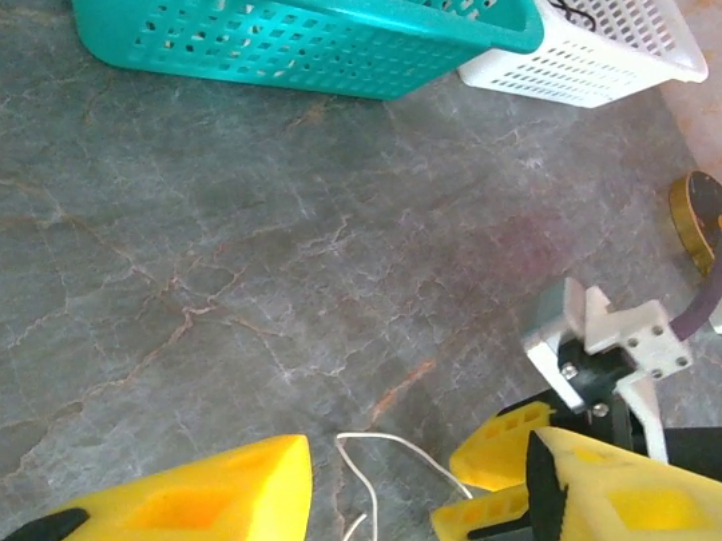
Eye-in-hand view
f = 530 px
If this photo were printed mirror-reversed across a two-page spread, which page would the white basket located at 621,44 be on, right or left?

left

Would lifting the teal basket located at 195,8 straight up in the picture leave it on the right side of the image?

no

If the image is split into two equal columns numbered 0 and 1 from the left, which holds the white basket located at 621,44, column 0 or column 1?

column 1

